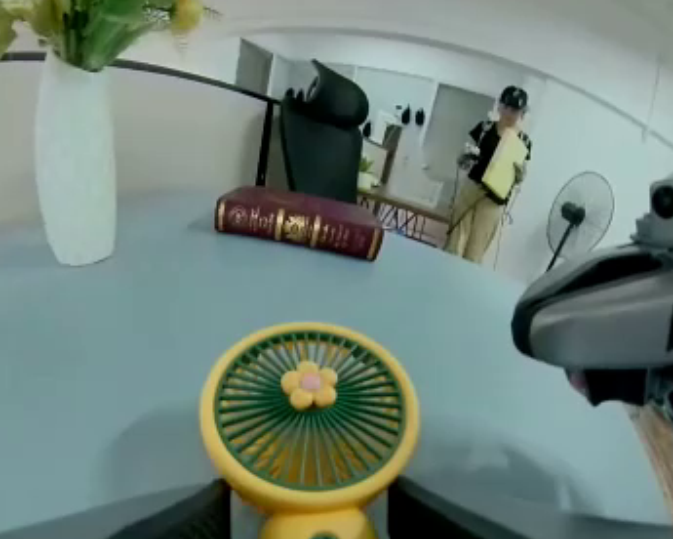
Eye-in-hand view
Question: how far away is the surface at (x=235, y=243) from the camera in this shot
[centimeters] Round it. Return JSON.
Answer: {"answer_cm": 36}

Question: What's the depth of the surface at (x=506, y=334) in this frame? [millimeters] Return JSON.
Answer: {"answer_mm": 310}

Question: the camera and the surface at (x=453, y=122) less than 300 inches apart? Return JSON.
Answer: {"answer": true}

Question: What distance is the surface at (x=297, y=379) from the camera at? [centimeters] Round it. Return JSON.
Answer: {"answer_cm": 9}

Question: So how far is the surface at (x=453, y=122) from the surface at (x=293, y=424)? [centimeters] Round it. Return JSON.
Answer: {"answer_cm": 492}

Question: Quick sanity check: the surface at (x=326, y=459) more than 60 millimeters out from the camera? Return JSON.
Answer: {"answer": true}

